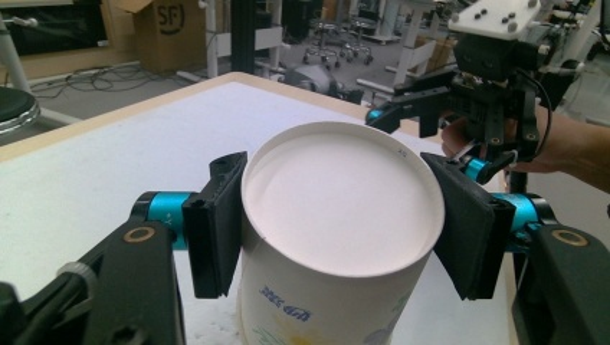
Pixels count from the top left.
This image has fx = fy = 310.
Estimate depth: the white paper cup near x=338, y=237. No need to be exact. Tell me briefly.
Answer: Its depth is about 0.08 m.
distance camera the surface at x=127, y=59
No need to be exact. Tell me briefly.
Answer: Around 2.56 m.
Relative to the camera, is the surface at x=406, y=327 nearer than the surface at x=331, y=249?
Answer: no
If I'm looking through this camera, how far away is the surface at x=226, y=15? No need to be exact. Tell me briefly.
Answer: Maybe 2.28 m.
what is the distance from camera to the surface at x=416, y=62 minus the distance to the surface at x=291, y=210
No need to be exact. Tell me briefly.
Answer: 2.57 m farther.
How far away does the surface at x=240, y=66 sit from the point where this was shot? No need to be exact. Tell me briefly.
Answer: Around 1.40 m.
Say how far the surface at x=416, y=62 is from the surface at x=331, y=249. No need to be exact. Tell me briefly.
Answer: Looks like 2.90 m.
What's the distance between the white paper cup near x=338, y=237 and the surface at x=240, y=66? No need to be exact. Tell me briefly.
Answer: ~1.45 m
